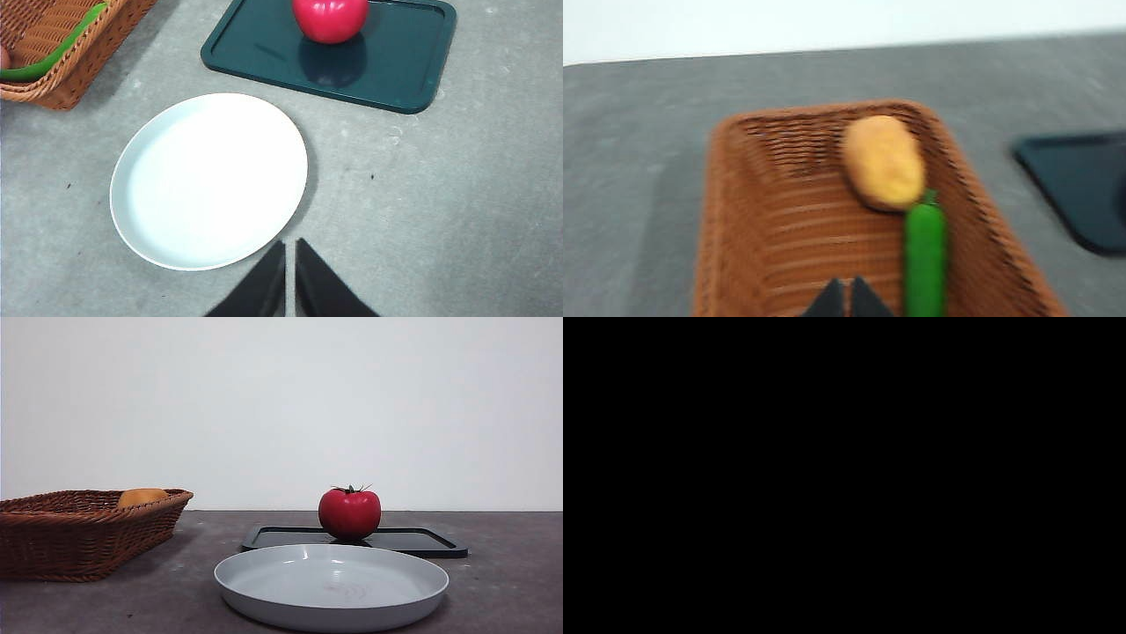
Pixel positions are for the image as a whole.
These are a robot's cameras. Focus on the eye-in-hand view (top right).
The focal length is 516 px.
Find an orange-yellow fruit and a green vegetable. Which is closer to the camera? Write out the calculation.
Orange-yellow fruit: at (884, 161), depth ≈ 39.3 cm
Green vegetable: at (926, 260), depth ≈ 34.0 cm
Compare the depths: 34.0 < 39.3
Answer: green vegetable
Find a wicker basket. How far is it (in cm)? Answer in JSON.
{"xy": [761, 238], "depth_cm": 39.3}
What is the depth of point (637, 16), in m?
0.672
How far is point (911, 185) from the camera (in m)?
0.390
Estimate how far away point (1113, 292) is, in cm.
36.8
